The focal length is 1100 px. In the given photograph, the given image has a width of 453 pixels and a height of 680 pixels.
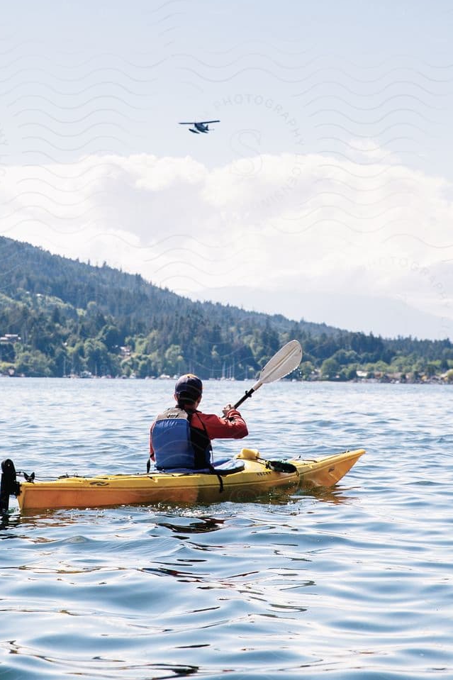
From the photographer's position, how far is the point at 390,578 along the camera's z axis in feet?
35.1

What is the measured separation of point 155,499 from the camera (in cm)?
1504

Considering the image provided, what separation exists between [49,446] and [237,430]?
13617 millimetres

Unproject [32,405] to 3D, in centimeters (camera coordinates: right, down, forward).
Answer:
(-1108, 374, 6307)

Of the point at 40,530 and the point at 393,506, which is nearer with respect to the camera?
the point at 40,530

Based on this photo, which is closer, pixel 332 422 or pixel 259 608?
pixel 259 608

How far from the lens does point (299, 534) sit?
13353 millimetres

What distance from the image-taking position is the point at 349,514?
15.4 metres

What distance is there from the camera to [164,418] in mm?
15576

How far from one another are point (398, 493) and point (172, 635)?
10309 mm

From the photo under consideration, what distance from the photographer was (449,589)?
10327 mm

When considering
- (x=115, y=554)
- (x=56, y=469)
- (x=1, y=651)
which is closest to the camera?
(x=1, y=651)

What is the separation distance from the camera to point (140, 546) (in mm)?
12273

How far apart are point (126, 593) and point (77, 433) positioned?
24.3 meters

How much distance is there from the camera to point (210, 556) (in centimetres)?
1166

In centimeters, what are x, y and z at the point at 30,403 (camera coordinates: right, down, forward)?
(-1192, 384, 6690)

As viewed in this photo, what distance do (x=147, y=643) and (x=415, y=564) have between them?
14.3 feet

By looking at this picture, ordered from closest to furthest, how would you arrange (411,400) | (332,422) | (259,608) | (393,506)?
(259,608) → (393,506) → (332,422) → (411,400)

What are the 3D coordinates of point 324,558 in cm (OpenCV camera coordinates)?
(101, 225, 1176)

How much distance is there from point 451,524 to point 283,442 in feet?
47.8

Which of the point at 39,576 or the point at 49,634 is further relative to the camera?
the point at 39,576

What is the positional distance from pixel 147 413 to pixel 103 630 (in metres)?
42.0

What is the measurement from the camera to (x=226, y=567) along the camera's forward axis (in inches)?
435
